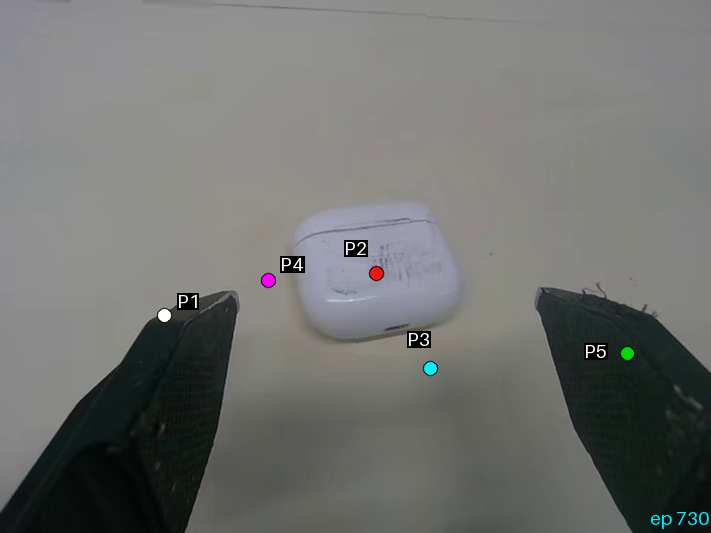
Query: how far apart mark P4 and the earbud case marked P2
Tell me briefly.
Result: About 3.8 cm, straight-line.
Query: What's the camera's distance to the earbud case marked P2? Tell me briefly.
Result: 12.3 cm, roughly.
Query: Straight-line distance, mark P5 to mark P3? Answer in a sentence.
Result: It's about 6.5 cm.
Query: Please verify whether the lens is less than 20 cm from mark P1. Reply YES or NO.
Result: YES.
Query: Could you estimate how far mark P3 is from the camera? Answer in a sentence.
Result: I'd say 12.8 cm.
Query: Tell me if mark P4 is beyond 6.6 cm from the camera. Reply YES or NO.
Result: YES.
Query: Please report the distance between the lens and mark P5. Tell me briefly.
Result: 6.9 cm, roughly.
